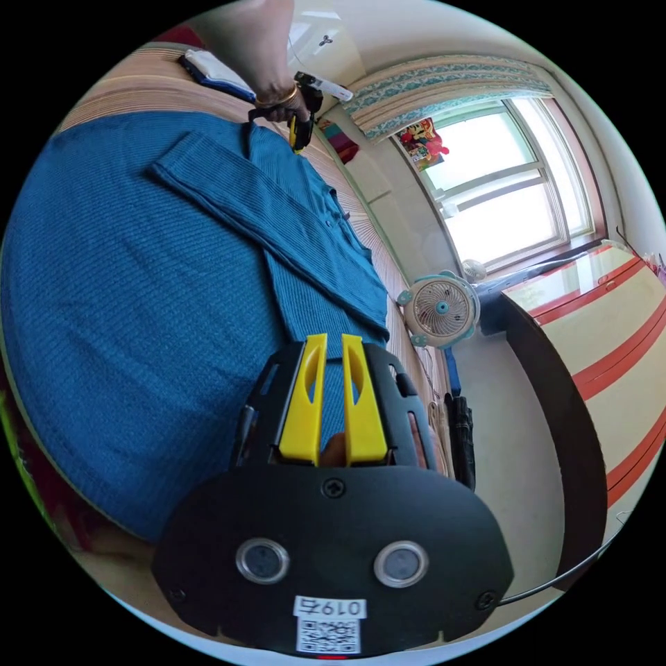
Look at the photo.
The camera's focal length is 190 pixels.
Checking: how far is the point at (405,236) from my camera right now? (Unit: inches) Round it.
94
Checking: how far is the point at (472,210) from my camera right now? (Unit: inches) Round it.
88
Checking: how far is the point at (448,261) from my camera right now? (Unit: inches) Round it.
95
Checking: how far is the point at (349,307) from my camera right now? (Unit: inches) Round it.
21
